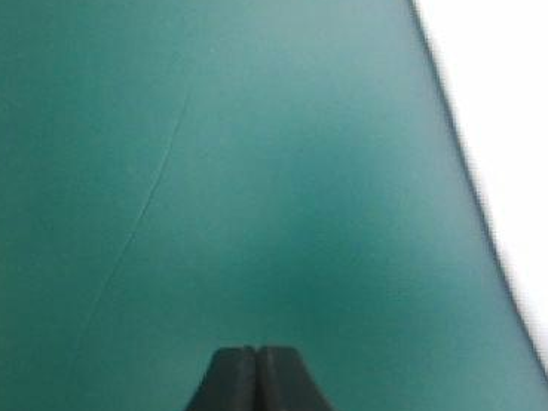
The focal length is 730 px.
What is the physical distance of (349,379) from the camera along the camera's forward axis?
182 millimetres

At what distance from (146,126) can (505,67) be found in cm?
8.6

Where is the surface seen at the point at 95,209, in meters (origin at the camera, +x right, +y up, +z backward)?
(-0.045, -0.001, -0.182)

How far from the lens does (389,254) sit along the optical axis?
17.8cm

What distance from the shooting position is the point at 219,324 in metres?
0.183

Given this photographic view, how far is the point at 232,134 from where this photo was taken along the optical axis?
0.177 meters

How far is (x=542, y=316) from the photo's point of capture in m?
0.176

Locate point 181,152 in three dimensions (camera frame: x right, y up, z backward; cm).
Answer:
(-2.3, 1.3, -17.8)

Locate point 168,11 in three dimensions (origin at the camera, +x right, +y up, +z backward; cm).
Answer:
(-2.5, 4.6, -17.4)

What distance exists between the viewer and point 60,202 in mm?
182

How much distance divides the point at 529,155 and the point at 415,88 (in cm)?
3.0

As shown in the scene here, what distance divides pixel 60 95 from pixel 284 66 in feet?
0.182

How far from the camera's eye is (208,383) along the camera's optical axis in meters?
0.103

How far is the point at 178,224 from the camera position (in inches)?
7.11

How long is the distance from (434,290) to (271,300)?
3.9 cm

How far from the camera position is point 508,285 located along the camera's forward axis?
0.178m

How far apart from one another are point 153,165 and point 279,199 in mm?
32
